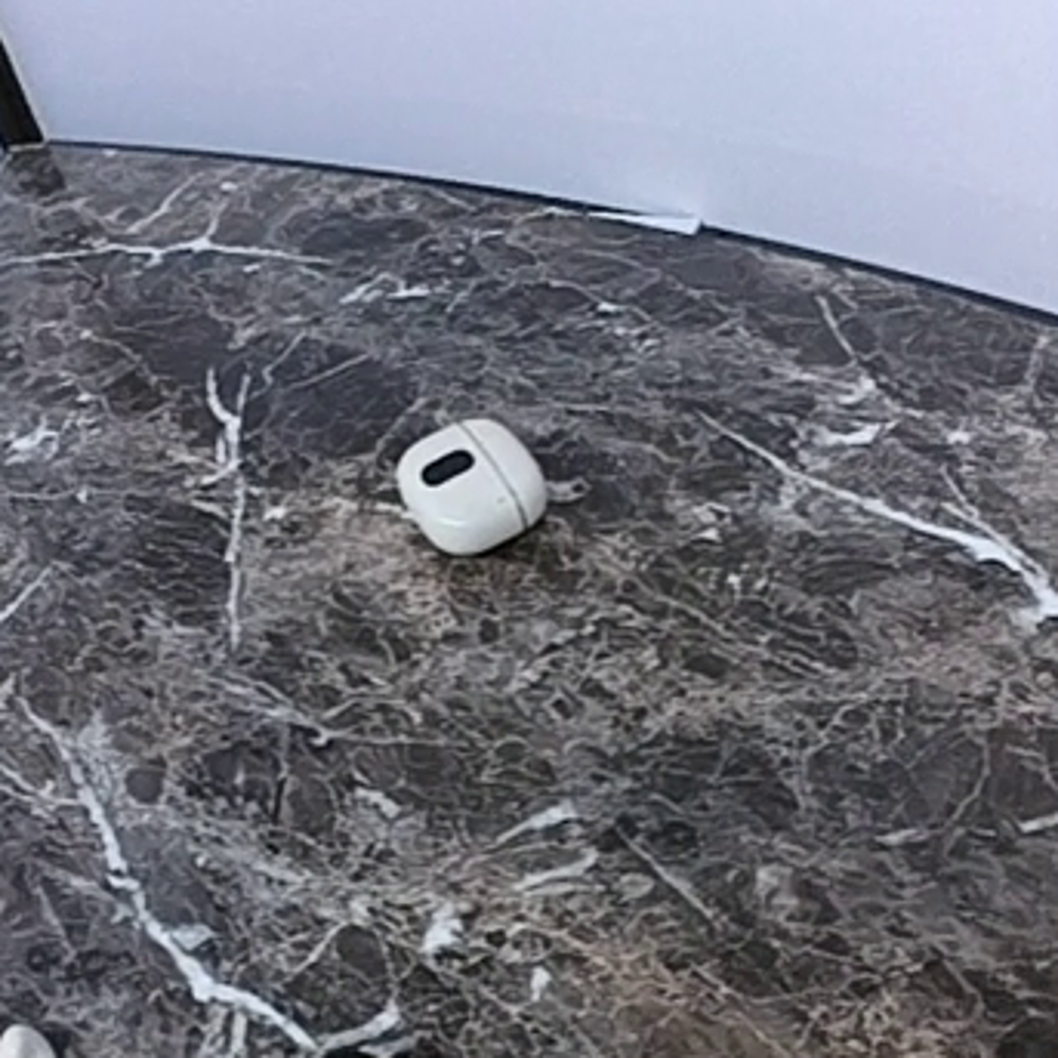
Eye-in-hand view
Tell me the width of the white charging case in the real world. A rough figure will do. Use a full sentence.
The estimated width of the white charging case is 4 cm.
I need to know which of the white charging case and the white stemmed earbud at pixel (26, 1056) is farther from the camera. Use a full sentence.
Between the white charging case and the white stemmed earbud at pixel (26, 1056), the one lying at greater depth is the white charging case.
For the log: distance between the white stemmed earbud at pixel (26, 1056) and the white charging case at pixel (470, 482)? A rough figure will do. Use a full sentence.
The distance separating the white stemmed earbud at pixel (26, 1056) and the white charging case at pixel (470, 482) is roughly 23 cm.
